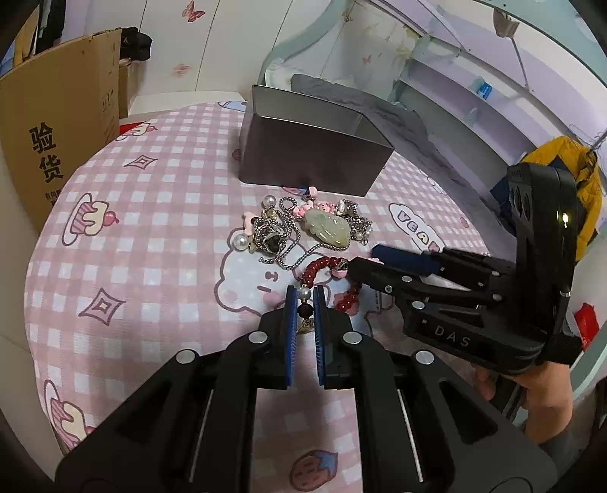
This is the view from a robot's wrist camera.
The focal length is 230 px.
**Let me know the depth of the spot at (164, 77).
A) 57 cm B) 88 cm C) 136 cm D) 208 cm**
B

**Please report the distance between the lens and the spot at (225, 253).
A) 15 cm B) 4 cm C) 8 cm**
A

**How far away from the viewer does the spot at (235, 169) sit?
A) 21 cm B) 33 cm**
A

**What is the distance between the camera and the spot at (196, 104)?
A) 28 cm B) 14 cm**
A

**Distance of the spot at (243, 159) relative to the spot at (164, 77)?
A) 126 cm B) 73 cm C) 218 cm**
A

